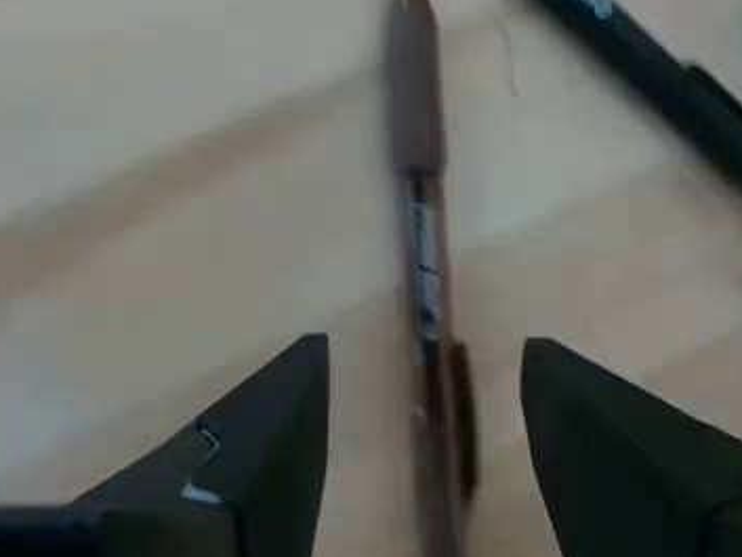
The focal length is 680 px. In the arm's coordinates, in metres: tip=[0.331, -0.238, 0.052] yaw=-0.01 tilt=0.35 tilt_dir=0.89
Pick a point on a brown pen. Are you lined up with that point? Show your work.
Brown pen: pixel (421, 261)
Spot straight below the gripper: (372, 322)
Error right in the picture ~ 0.010 m
Error up in the picture ~ 0.013 m
Picture right, in the arm's axes = (cos(yaw), sin(yaw)) = (cos(-0.01), sin(-0.01)) = (1.000, -0.010)
Picture up, in the arm's axes = (-sin(yaw), cos(yaw)) = (0.010, 1.000)
Move = error right * picture right + error up * picture up = 0.010 * (1.000, -0.010) + 0.013 * (0.010, 1.000) = (0.010, 0.013) m
Target = tip + move = (0.331, -0.238) + (0.010, 0.013) = (0.341, -0.225) m
Distance to move = sqrt(0.010**2 + 0.013**2) = 0.016 m
Lined up (within 0.02 m)? 0.016 < 0.02, so yes
